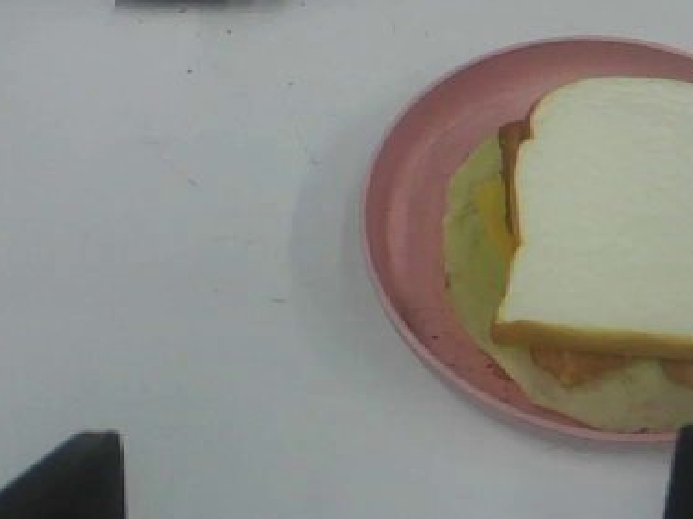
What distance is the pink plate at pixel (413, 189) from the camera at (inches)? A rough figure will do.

17 in.

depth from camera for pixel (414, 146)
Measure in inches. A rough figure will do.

17 in.

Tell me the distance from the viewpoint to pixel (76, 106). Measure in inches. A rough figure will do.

19 in.

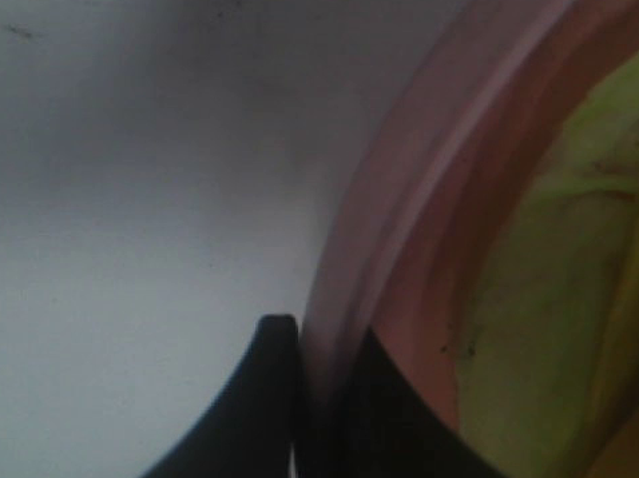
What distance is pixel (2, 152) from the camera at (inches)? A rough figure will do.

6 in.

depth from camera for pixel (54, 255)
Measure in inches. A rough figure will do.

6 in.

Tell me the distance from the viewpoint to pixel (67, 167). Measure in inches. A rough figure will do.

6 in.

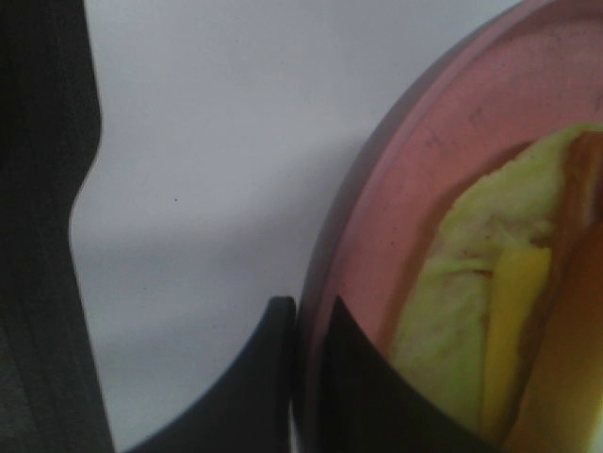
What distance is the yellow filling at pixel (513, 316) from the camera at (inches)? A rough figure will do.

5 in.

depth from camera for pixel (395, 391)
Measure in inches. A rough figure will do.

3 in.

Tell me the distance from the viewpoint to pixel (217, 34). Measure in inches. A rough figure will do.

10 in.

